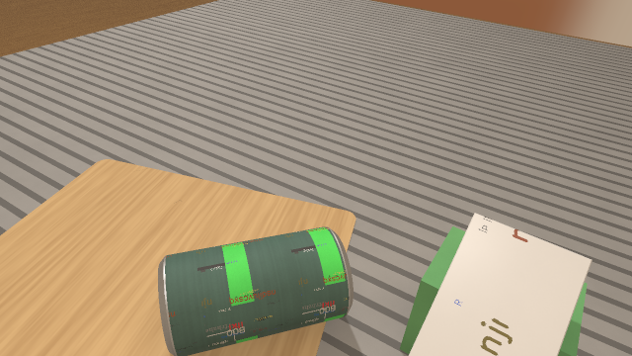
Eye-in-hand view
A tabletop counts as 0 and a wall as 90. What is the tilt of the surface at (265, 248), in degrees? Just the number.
8
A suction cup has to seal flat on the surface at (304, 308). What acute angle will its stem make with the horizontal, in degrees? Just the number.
16
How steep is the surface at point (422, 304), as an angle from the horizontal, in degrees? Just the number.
90
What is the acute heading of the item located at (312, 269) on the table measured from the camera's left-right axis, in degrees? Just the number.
17
